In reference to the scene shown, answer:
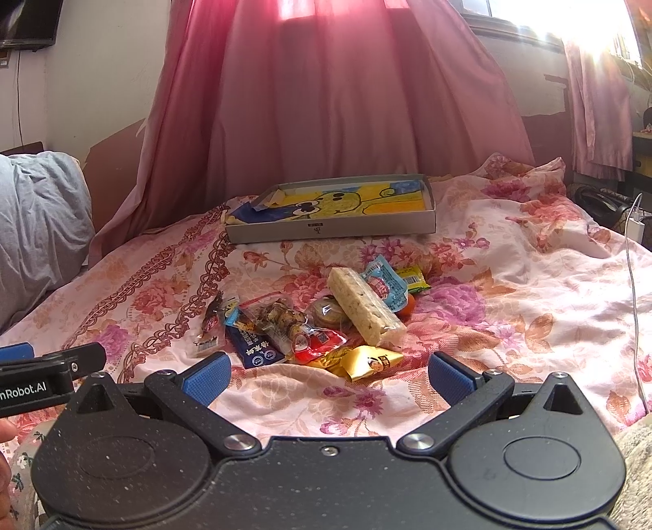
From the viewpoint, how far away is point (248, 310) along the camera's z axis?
35.4 centimetres

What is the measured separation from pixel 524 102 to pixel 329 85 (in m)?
0.570

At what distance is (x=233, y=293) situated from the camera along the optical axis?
438mm

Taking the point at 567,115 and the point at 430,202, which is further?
the point at 567,115

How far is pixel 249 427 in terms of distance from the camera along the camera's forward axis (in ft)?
0.766

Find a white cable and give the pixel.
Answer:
(634, 285)

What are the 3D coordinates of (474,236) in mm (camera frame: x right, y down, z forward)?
(225, -69, 435)

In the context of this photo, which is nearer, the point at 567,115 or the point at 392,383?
the point at 392,383

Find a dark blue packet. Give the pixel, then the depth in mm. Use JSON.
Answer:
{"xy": [253, 346], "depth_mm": 326}

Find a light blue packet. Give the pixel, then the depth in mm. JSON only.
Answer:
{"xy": [385, 285], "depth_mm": 368}

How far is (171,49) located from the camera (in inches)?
19.02

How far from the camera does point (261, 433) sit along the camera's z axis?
22.8cm

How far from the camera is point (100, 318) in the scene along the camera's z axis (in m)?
0.372

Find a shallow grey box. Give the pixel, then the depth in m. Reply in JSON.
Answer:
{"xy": [330, 230], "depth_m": 0.459}

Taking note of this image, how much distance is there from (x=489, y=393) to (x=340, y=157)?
81.1cm

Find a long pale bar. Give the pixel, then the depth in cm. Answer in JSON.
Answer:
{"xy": [365, 308], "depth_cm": 32.1}

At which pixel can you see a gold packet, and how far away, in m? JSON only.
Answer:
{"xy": [367, 361], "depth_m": 0.260}

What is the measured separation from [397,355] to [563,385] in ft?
0.688

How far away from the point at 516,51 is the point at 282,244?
2.856 ft

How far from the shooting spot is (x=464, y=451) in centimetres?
5.1

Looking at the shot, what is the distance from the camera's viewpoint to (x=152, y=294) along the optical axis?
1.460 ft

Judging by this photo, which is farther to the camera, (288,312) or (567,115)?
(567,115)

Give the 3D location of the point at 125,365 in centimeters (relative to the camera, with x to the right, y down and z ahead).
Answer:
(-23.8, 9.8, 28.7)
